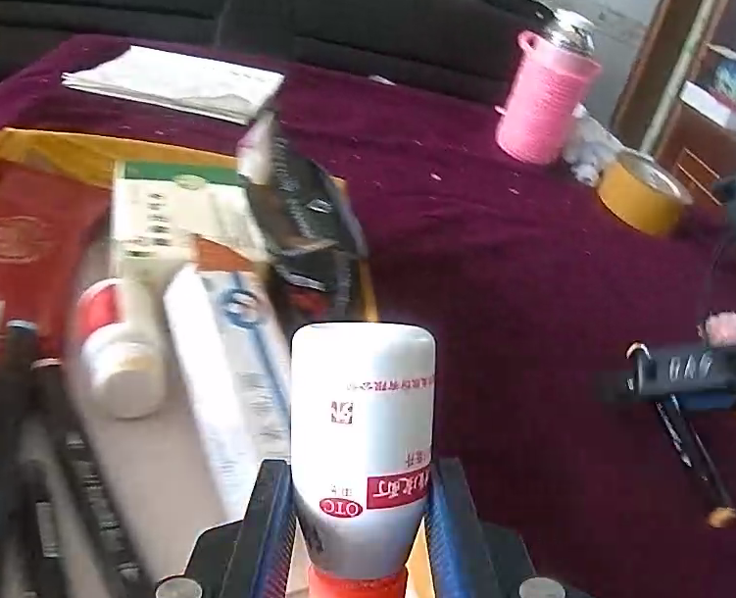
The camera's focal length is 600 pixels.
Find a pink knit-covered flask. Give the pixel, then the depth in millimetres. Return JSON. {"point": [548, 107], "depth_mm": 636}
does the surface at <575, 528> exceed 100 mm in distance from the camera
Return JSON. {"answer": true}
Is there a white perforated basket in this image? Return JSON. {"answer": false}
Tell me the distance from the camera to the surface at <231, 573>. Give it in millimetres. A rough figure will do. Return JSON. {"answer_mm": 81}
